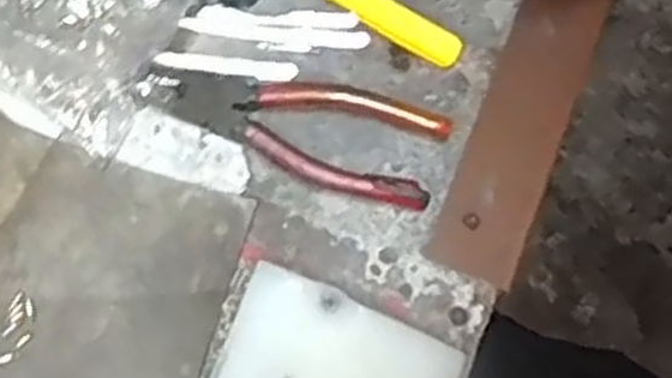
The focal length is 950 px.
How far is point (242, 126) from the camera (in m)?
0.43
